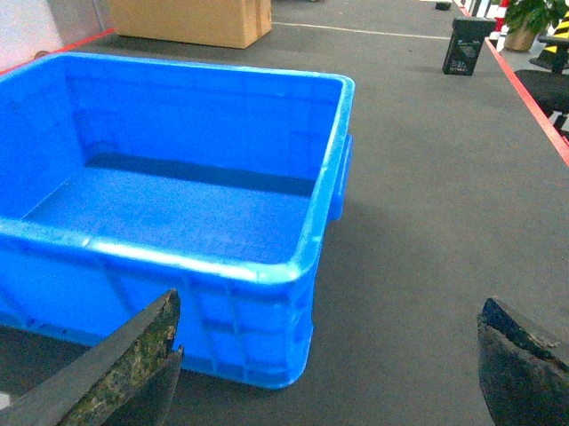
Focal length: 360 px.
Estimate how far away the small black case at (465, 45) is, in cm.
93.8
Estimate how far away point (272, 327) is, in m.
0.258
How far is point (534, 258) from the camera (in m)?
0.452
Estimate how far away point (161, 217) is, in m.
0.488
